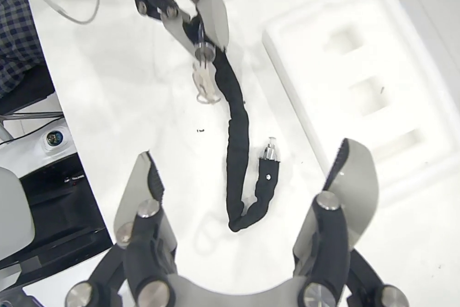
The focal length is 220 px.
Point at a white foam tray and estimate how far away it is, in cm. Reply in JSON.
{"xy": [419, 66], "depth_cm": 31.8}
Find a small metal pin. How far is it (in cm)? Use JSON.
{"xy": [271, 153], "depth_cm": 35.0}
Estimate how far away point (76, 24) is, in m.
0.38
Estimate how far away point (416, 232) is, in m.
0.33
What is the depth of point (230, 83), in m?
0.34
